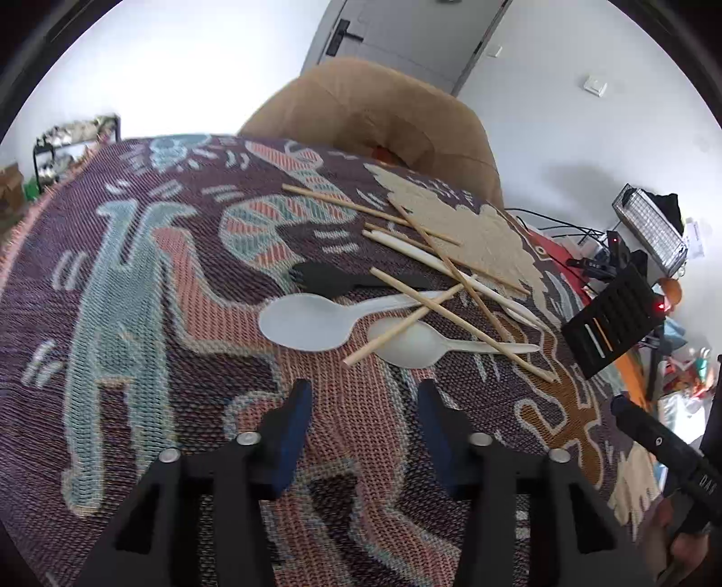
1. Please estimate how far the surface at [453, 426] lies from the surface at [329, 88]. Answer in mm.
575 mm
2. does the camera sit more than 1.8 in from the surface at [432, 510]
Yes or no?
yes
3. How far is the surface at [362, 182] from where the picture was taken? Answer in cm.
The surface at [362, 182] sits about 29.3 cm away.
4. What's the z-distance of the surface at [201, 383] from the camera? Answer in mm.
The depth is 108 mm.
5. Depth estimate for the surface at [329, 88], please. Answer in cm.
Estimated at 40.1 cm.
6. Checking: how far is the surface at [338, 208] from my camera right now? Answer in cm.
Estimated at 23.7 cm.
